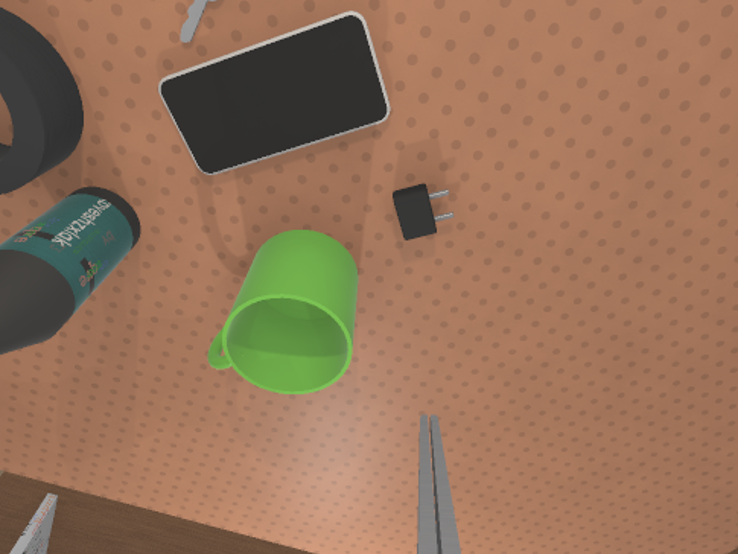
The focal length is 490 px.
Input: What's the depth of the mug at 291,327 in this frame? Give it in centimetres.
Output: 42.4 centimetres
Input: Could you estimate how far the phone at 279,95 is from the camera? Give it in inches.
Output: 13.1 inches
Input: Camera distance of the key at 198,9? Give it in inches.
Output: 12.3 inches
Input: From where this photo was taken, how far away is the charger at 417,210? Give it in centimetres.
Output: 36.2 centimetres
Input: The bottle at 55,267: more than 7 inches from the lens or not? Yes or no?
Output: yes
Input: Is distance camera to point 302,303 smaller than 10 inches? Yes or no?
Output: no
